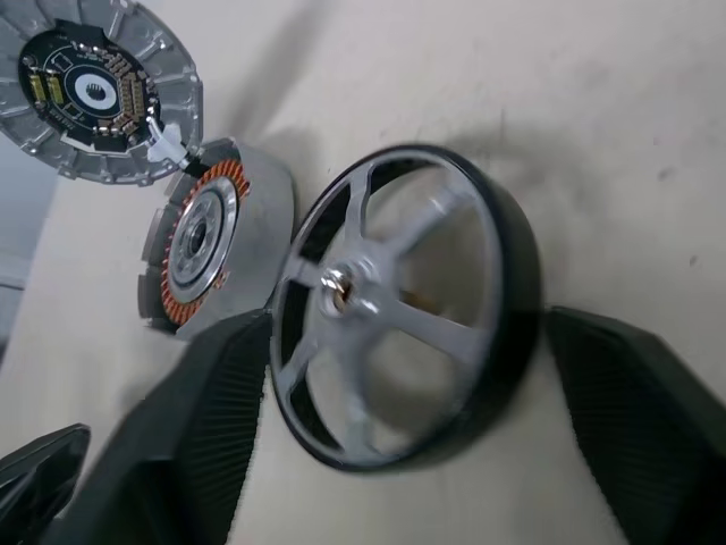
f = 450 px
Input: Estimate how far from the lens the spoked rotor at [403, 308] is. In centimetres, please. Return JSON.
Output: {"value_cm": 10.3}
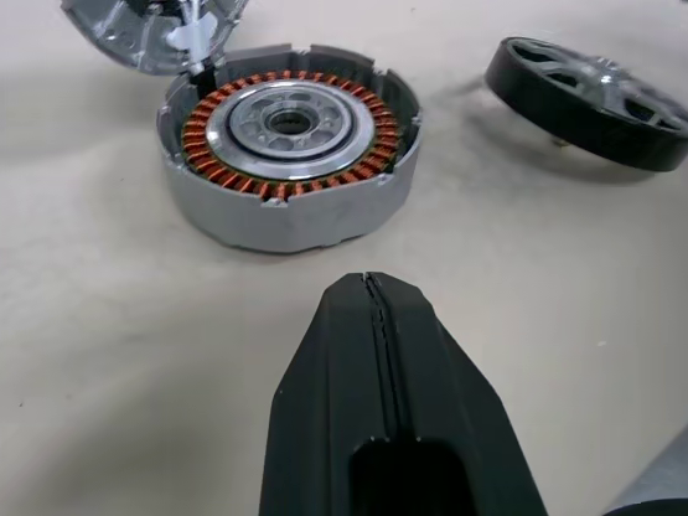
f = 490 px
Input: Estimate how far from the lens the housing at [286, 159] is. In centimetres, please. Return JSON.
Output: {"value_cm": 15.9}
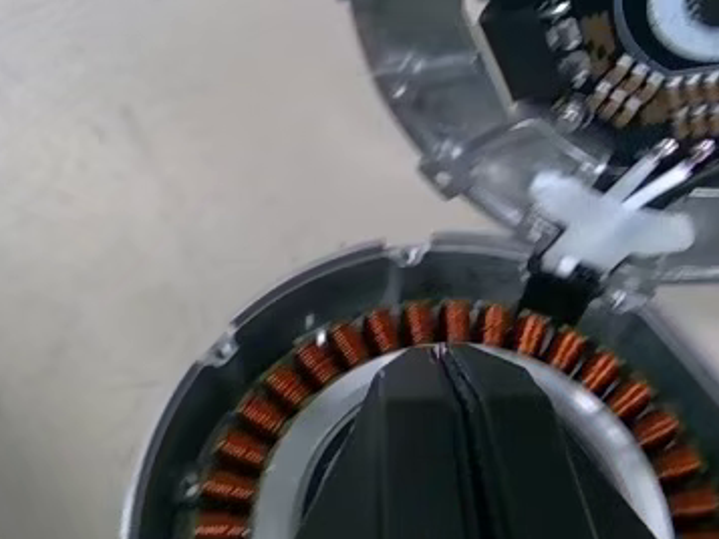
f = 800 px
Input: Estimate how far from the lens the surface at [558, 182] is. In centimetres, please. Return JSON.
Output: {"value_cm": 11.9}
